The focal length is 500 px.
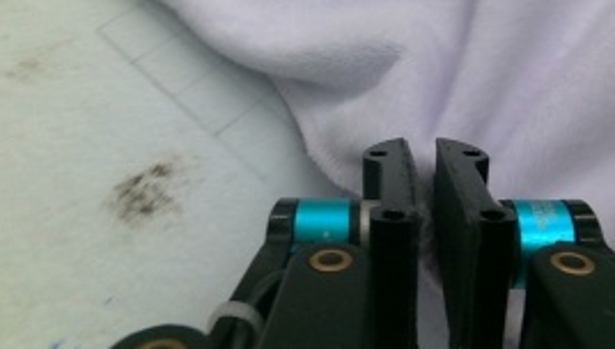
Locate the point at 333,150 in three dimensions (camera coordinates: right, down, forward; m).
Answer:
(0.009, -0.008, 0.160)

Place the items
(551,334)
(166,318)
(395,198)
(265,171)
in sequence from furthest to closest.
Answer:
(265,171), (166,318), (395,198), (551,334)

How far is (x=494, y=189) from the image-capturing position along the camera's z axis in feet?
0.506

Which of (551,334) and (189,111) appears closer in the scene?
(551,334)

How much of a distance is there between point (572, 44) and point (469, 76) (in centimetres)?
4.9

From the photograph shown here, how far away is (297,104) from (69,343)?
0.097 m

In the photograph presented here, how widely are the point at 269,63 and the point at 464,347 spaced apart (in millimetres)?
121

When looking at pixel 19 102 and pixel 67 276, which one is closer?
pixel 67 276

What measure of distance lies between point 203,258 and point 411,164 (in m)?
0.074

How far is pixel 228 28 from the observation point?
18.6cm

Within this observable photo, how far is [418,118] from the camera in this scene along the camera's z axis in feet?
0.525

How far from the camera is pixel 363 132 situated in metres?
0.158

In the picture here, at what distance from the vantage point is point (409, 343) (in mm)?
84

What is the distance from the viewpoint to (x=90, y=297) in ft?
0.490

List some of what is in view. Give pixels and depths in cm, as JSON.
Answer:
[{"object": "dark stain", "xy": [143, 191], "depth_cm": 16.5}]

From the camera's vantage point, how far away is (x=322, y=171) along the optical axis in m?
0.166

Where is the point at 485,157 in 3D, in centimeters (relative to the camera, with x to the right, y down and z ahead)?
(4.0, -0.4, 10.9)

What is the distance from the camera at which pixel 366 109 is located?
164 mm
